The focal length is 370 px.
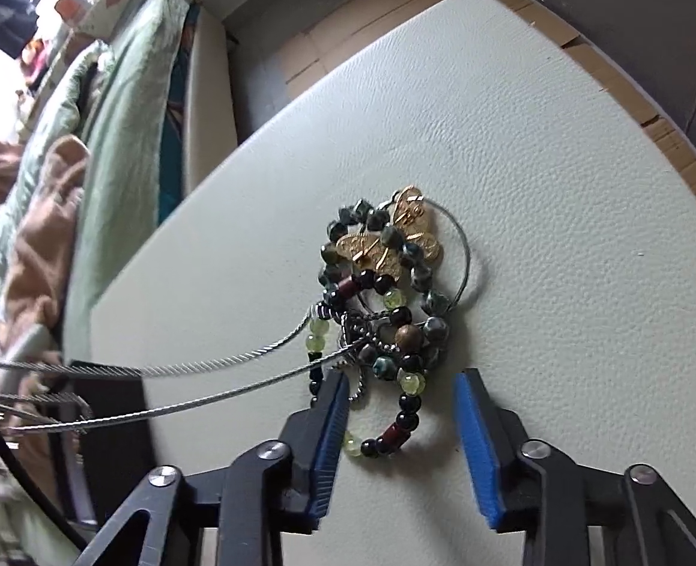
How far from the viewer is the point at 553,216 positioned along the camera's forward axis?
0.375 feet

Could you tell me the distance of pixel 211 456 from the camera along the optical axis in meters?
0.184

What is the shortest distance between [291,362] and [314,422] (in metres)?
0.076

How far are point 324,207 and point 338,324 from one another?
0.193ft

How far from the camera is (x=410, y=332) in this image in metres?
0.122

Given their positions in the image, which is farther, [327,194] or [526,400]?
[327,194]

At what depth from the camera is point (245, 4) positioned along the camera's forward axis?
1222 millimetres

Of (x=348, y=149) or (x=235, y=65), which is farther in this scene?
(x=235, y=65)

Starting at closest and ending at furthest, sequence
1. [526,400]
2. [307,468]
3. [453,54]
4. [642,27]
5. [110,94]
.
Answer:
[307,468] → [526,400] → [453,54] → [642,27] → [110,94]

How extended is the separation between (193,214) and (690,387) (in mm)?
284

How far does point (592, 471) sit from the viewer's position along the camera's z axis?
0.065 meters

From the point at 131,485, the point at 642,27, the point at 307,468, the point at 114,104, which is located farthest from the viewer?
the point at 114,104

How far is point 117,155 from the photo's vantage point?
0.473 m

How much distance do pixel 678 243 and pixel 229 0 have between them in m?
1.749

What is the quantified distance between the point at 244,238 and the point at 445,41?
15.3 centimetres

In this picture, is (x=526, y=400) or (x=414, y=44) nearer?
(x=526, y=400)

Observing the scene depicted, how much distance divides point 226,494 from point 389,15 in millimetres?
1121

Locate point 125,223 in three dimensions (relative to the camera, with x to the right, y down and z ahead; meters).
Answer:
(-0.308, -0.080, 0.435)

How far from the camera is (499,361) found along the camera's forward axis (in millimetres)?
116

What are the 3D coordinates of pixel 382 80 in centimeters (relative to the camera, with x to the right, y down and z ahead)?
(1.5, -10.7, 17.4)

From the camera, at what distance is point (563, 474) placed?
0.201 ft

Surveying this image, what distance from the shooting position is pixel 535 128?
0.123 meters

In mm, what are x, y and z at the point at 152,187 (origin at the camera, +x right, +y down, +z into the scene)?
(-312, -149, 513)
